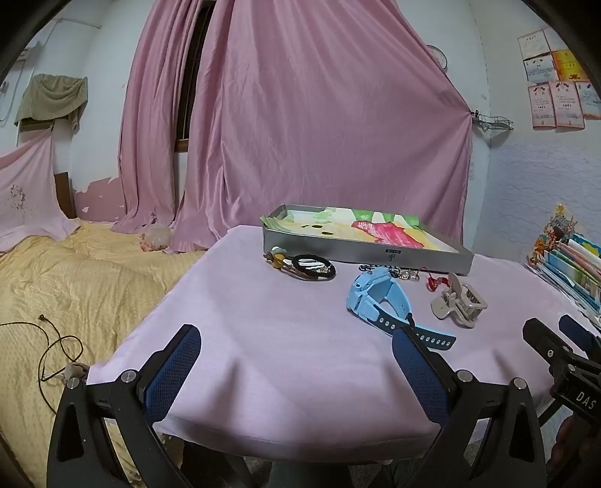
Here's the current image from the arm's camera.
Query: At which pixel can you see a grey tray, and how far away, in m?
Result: [376, 255], 0.309 meters
